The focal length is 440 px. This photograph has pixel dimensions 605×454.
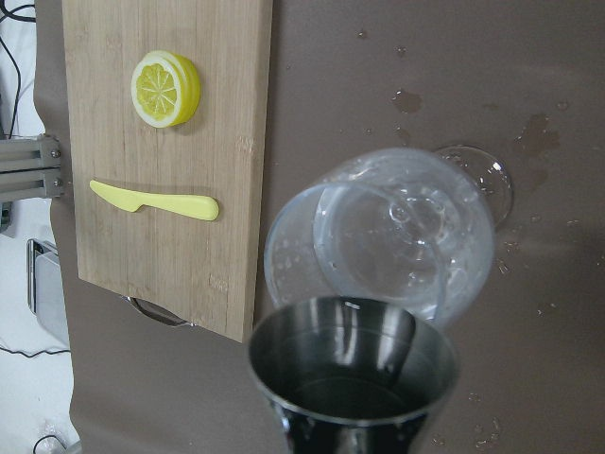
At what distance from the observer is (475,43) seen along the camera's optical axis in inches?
11.11

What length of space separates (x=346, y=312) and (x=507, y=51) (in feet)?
0.702

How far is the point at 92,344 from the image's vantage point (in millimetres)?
562

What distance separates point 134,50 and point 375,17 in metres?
0.225

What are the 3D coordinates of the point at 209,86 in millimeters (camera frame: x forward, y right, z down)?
(370, -79, -120)

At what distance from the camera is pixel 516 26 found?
26.9cm

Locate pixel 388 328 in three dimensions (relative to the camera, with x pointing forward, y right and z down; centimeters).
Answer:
(15.6, 3.0, 3.5)

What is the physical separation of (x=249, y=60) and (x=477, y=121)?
17.9cm

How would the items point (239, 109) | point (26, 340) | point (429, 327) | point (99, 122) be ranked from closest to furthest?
point (429, 327)
point (239, 109)
point (99, 122)
point (26, 340)

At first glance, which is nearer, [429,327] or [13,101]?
[429,327]

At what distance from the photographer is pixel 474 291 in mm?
165

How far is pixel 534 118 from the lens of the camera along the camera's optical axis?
0.905ft

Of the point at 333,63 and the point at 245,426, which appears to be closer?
the point at 333,63

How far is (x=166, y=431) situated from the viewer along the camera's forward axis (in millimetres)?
528

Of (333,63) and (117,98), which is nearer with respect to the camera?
(333,63)

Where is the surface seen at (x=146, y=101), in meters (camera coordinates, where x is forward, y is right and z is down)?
(0.380, -0.136, -0.111)

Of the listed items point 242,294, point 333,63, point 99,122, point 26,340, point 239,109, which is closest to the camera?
point 333,63

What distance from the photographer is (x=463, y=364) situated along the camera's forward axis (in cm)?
33.3

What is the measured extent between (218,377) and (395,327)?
1.164 feet

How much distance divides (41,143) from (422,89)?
41.1 centimetres

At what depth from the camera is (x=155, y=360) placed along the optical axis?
51.0 centimetres

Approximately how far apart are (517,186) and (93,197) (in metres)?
0.411

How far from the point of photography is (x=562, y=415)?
30.6 centimetres
